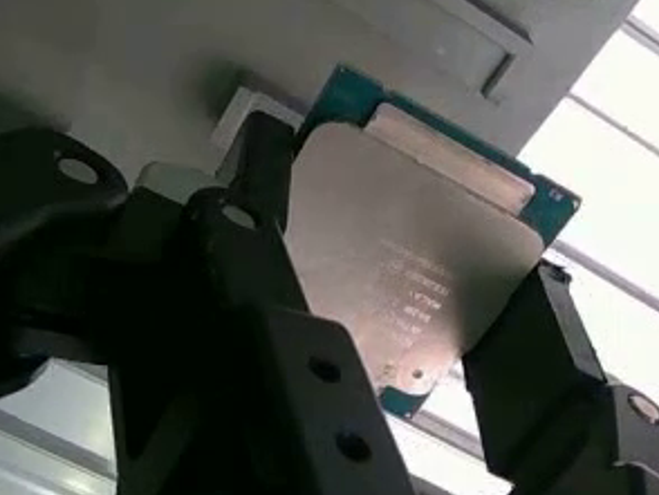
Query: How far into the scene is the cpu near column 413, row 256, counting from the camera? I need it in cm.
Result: It's roughly 14.0 centimeters from the lens.
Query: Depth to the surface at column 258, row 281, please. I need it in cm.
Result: The depth is 9.7 centimeters.
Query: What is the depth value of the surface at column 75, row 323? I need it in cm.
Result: I'd say 10.2 centimeters.
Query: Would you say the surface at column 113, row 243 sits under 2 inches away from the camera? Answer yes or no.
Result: no
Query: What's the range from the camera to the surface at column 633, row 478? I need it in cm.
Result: About 9.7 centimeters.
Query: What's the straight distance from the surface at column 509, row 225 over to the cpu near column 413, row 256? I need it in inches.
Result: About 0.6 inches, straight-line.
